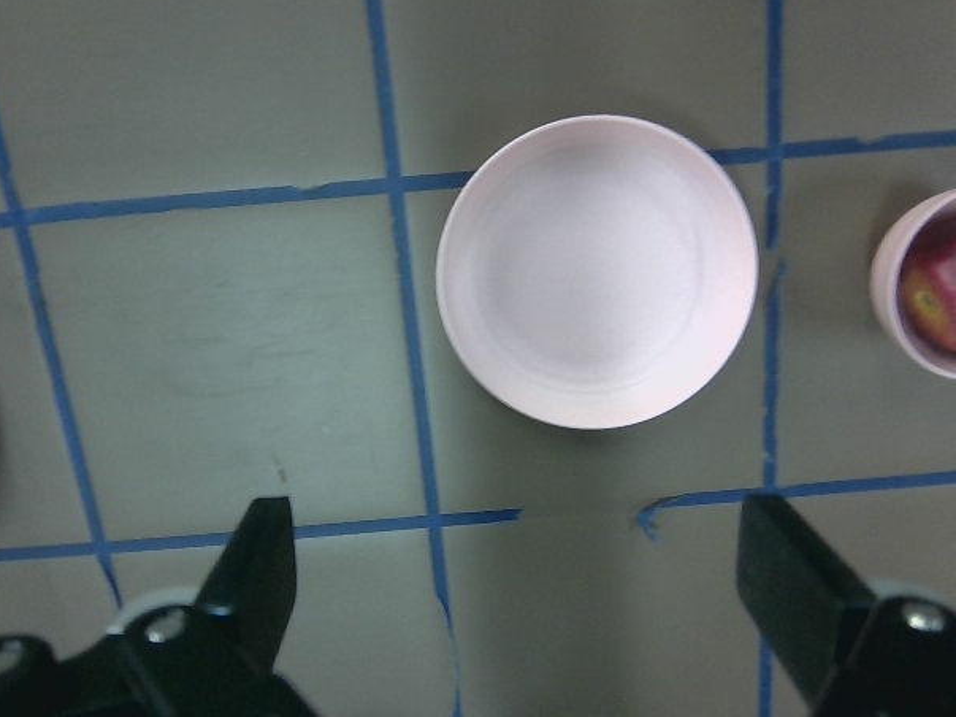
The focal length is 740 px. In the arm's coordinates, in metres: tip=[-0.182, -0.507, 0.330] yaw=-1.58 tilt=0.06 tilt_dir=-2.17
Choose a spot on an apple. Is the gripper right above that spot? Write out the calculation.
Apple: pixel (929, 265)
Spot straight below the gripper: (466, 275)
Gap right in the image ≈ 0.286 m
Gap up in the image ≈ 0.003 m
Image right, in the arm's axes = (cos(yaw), sin(yaw)) = (cos(-1.58), sin(-1.58)) = (-0.009, -1.000)
Image up, in the arm's axes = (-sin(yaw), cos(yaw)) = (1.000, -0.009)
Move = gap right × image right + gap up × image up = 0.286 × (-0.009, -1.000) + 0.003 × (1.000, -0.009) = (0.000, -0.286) m
New position = tip + move = (-0.182, -0.507) + (0.000, -0.286) = (-0.182, -0.793) m
Distance to move = √(0.000² + (-0.286)²) = 0.286 m
Lined up (within 0.02 m)? 0.286 ≥ 0.02, so no
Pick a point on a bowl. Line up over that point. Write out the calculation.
Bowl: pixel (598, 265)
Spot straight below the gripper: (466, 275)
Gap right in the image ≈ 0.086 m
Gap up in the image ≈ 0.003 m
Image right, in the arm's axes = (cos(yaw), sin(yaw)) = (cos(-1.58), sin(-1.58)) = (-0.009, -1.000)
Image up, in the arm's axes = (-sin(yaw), cos(yaw)) = (1.000, -0.009)
Move = gap right × image right + gap up × image up = 0.086 × (-0.009, -1.000) + 0.003 × (1.000, -0.009) = (0.002, -0.086) m
New position = tip + move = (-0.182, -0.507) + (0.002, -0.086) = (-0.180, -0.593) m
Distance to move = √(0.002² + (-0.086)²) = 0.086 m
Already lined up (within 0.02 m)? 0.086 ≥ 0.02, so no
